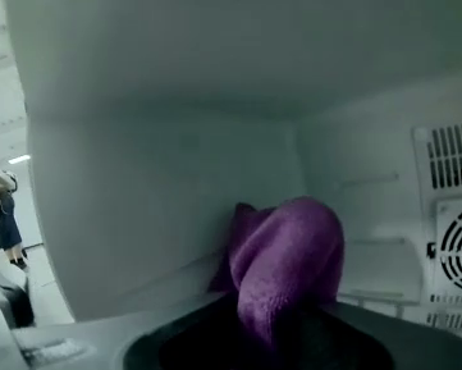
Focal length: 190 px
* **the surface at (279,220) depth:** 4 inches.
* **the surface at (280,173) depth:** 7 inches.
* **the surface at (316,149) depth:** 7 inches.
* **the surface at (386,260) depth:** 5 inches.
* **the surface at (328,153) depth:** 6 inches.
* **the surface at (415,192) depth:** 4 inches.
